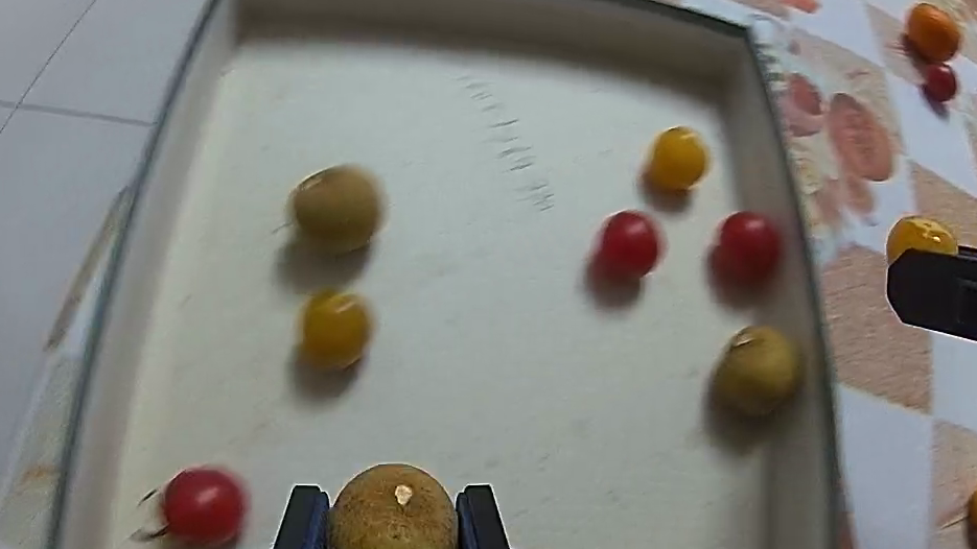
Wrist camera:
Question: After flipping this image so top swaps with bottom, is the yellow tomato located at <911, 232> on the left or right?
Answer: right

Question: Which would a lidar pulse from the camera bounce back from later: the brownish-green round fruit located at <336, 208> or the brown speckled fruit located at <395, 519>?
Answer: the brownish-green round fruit

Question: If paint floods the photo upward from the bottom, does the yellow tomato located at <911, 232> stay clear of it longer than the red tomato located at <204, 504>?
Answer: yes

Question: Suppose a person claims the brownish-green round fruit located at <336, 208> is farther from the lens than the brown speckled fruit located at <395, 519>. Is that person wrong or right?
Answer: right

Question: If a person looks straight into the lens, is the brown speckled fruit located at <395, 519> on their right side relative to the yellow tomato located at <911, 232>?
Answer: yes

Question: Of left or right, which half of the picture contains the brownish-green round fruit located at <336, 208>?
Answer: left

